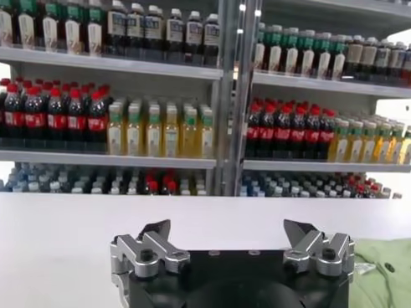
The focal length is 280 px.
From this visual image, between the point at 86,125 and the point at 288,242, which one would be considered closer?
the point at 288,242

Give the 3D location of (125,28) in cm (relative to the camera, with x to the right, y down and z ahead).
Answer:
(-29.4, -45.8, 102.3)

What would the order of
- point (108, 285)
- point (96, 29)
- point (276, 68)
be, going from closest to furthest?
point (108, 285), point (96, 29), point (276, 68)

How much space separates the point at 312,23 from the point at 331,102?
43.5 cm

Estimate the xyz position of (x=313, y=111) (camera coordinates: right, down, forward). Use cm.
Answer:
(47.6, -18.5, 120.6)

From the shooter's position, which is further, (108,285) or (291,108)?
(291,108)

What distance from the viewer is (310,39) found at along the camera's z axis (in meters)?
1.137

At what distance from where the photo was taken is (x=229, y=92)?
103.8 centimetres

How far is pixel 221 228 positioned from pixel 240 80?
2.094 feet

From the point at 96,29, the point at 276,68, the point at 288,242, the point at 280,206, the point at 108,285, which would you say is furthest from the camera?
the point at 276,68

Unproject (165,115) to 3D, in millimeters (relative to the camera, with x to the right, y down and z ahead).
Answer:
(-163, -158, 1132)

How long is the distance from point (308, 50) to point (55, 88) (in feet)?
3.311

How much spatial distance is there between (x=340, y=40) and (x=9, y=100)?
1.310 metres

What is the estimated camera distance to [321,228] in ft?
1.690

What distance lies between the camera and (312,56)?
1141mm

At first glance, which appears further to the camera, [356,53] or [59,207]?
[356,53]

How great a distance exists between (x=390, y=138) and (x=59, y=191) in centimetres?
147.1

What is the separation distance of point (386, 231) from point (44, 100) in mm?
1119

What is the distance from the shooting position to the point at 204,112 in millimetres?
1118

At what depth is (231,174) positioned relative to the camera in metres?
1.060

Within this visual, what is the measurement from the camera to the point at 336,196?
129.2 cm

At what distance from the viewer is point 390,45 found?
3.931 feet

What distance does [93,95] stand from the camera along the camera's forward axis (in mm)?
1052
